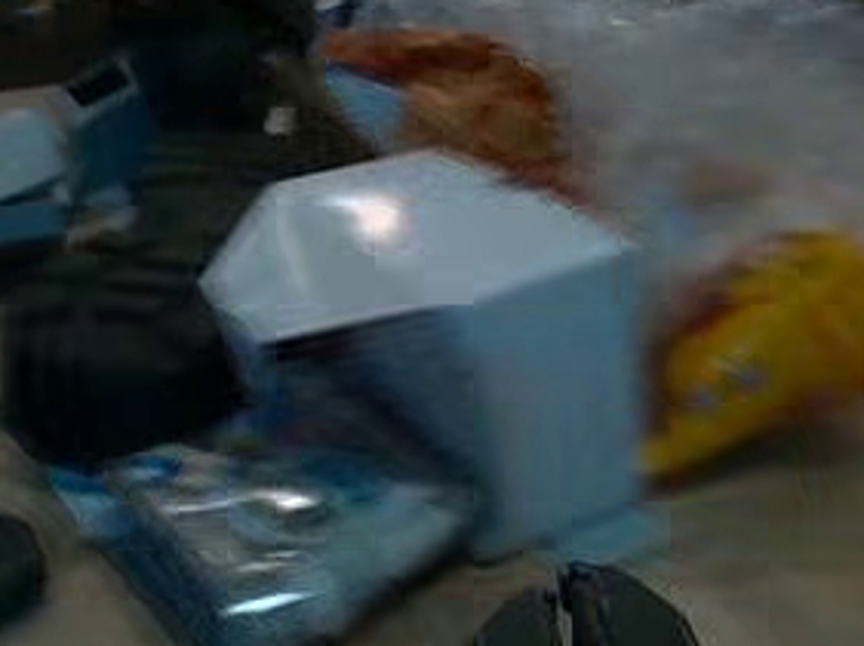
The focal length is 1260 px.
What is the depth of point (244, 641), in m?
0.25
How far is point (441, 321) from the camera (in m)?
0.25
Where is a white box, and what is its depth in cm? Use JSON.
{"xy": [444, 315], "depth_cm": 25.1}
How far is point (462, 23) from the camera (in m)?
0.50
